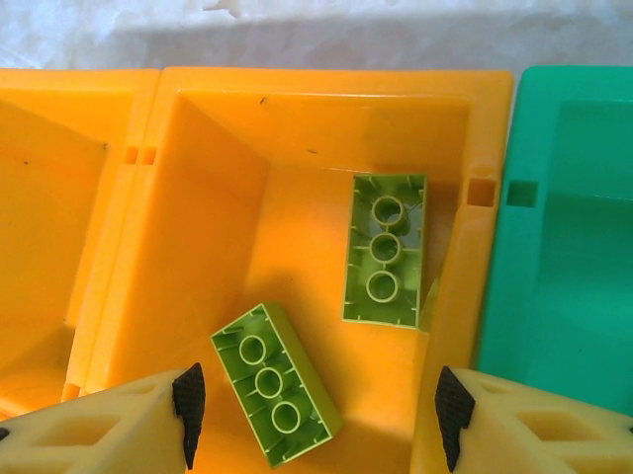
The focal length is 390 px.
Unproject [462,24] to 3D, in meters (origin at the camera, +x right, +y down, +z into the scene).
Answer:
(0.072, -0.107, 0.189)

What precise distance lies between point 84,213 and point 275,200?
13.2 centimetres

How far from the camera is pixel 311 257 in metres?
0.19

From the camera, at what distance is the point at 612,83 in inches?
3.72

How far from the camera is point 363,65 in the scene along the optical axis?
0.667ft

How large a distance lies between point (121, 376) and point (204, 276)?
0.05 metres

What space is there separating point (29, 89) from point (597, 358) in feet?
0.87

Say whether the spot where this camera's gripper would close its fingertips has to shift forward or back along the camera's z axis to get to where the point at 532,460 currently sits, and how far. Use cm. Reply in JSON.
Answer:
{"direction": "back", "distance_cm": 3.8}

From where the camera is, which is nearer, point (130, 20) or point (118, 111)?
point (118, 111)

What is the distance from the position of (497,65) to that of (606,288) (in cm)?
11.0

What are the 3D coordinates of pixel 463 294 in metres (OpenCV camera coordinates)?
(0.038, 0.014, 0.100)

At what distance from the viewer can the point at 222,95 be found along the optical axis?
0.445ft

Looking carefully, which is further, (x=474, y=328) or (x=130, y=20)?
(x=130, y=20)

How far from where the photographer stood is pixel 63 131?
0.732 ft

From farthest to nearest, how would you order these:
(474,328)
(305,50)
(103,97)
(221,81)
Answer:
(305,50)
(103,97)
(221,81)
(474,328)

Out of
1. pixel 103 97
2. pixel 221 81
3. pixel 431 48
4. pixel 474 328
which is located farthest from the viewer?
pixel 431 48

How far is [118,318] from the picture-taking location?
0.14 meters

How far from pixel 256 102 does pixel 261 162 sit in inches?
2.54

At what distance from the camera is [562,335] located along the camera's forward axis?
15.5 cm

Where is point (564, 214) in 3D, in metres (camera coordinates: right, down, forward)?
(0.103, -0.011, 0.160)

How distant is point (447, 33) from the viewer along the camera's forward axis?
19.1 centimetres

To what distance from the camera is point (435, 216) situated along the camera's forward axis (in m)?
0.17

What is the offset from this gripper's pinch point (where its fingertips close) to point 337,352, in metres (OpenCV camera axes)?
(0.009, 0.017, 0.090)

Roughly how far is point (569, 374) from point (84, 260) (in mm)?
268

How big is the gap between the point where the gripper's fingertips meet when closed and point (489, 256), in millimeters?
54

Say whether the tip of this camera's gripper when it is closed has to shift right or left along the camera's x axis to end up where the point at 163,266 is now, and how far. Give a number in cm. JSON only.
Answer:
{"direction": "left", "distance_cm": 5.9}
